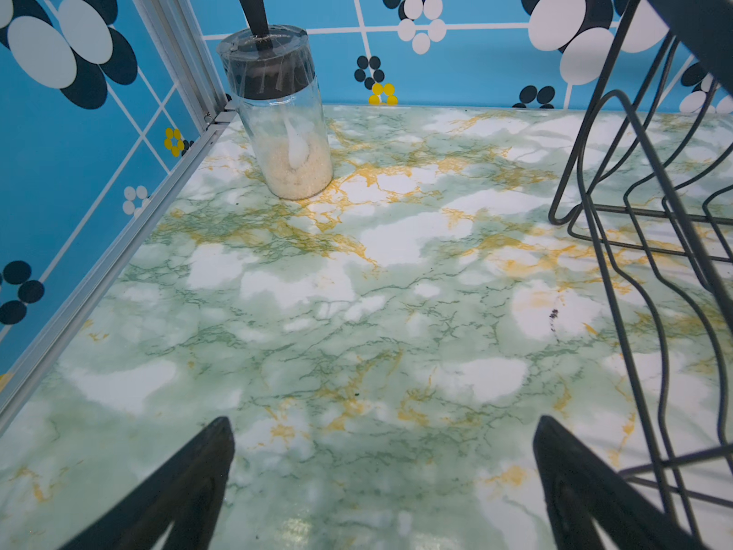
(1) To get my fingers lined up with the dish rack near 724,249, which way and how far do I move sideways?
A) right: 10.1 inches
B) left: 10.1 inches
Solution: A
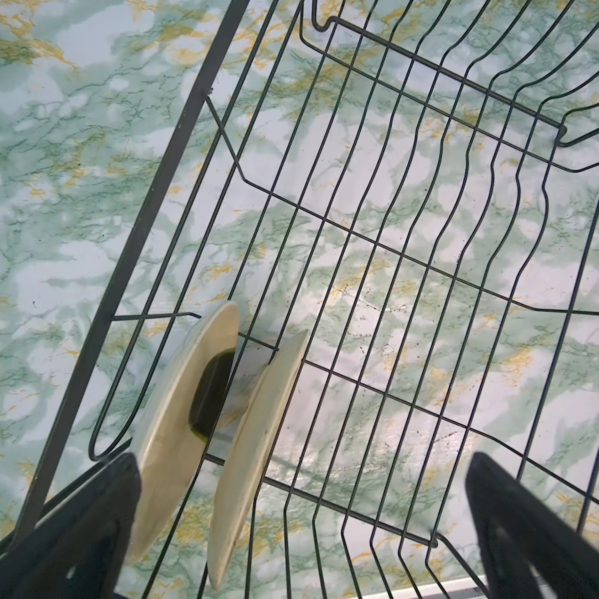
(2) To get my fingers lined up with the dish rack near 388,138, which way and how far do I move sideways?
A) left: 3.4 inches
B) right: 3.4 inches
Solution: B
